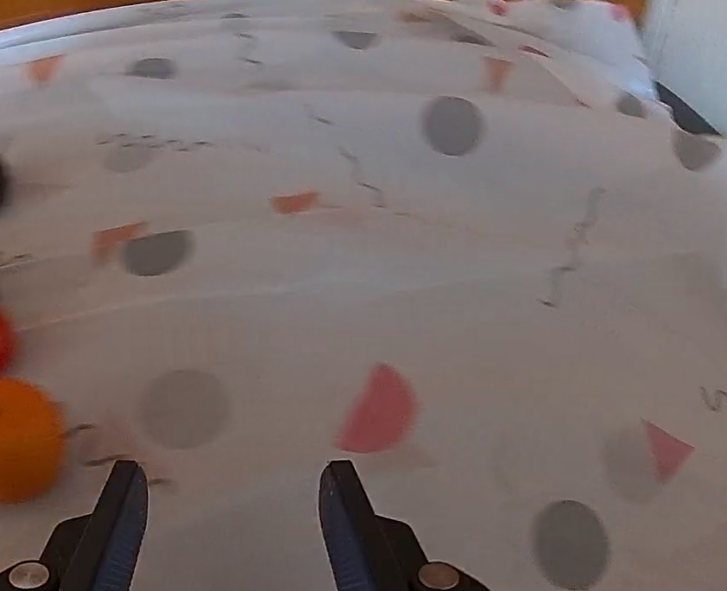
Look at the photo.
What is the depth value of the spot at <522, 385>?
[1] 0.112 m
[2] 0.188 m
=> 2
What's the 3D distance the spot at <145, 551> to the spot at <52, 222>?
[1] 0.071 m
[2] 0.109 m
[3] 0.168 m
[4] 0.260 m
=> 3
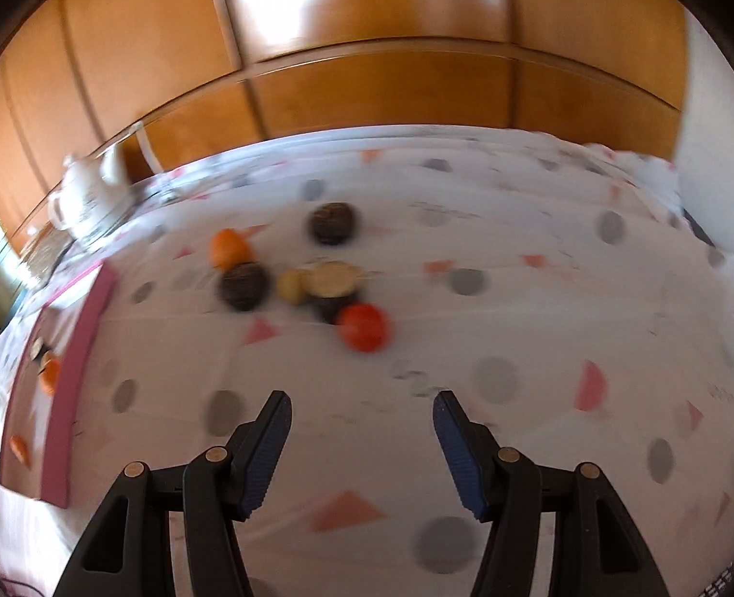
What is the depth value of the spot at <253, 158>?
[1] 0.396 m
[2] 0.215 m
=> 1
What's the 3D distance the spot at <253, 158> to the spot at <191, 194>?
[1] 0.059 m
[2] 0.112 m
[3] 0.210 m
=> 2
